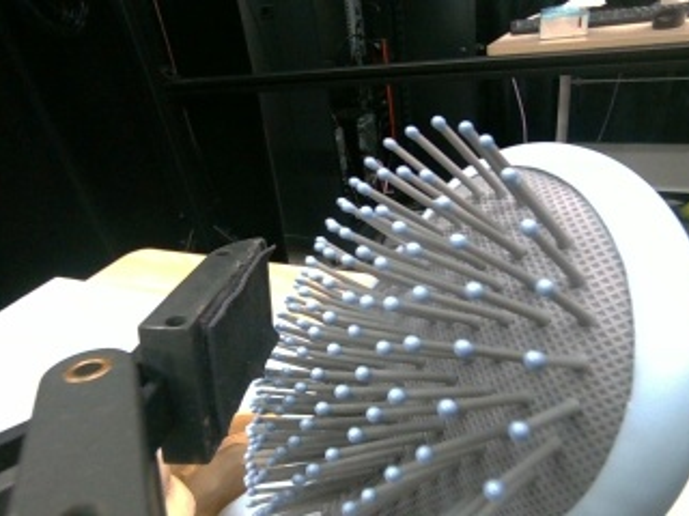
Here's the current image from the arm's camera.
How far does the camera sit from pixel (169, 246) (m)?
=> approx. 1.571 meters
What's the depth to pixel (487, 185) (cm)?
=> approx. 8.9 centimeters
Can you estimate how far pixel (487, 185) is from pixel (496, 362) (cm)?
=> approx. 3.5 centimeters
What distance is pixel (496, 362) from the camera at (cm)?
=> approx. 7.2 centimeters
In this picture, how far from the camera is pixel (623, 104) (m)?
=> approx. 1.472 meters
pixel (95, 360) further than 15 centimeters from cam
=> no
